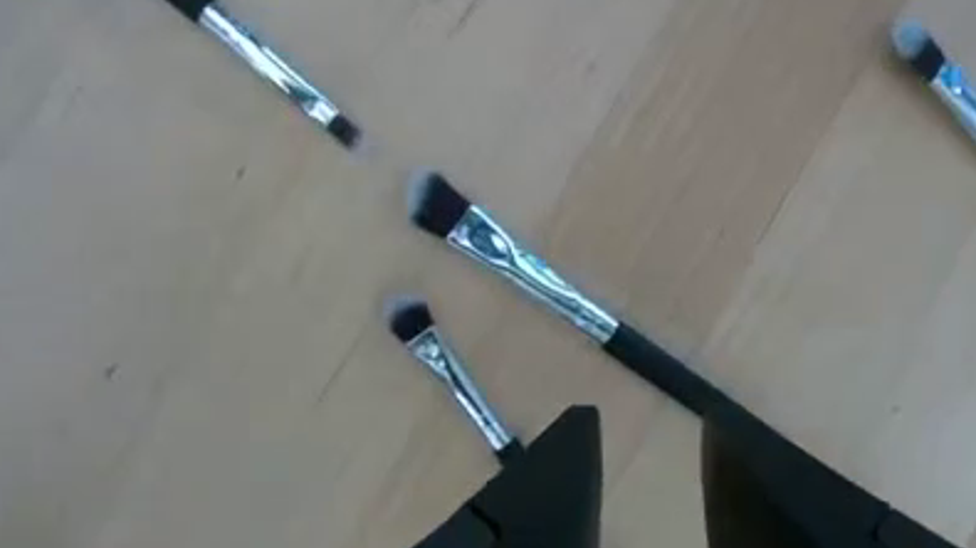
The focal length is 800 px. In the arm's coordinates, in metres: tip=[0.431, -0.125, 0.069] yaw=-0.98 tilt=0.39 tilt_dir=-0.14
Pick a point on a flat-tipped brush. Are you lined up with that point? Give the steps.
Flat-tipped brush: at (515, 275)
Where the gripper would land: (535, 370)
Gap right in the image: about -0.005 m
Gap up in the image: about 0.021 m
Image right, in the arm's axes = (cos(yaw), sin(yaw)) = (cos(-0.98), sin(-0.98)) = (0.557, -0.830)
Image up, in the arm's axes = (-sin(yaw), cos(yaw)) = (0.830, 0.557)
Move = gap right * image right + gap up * image up = -0.005 * (0.557, -0.830) + 0.021 * (0.830, 0.557) = (0.015, 0.016) m
Target = tip + move = (0.431, -0.125) + (0.015, 0.016) = (0.446, -0.109) m
Distance to move = sqrt(0.015^2 + 0.016^2) = 0.022 m
Lined up (within 0.02 m)? 0.022 >= 0.02, so no
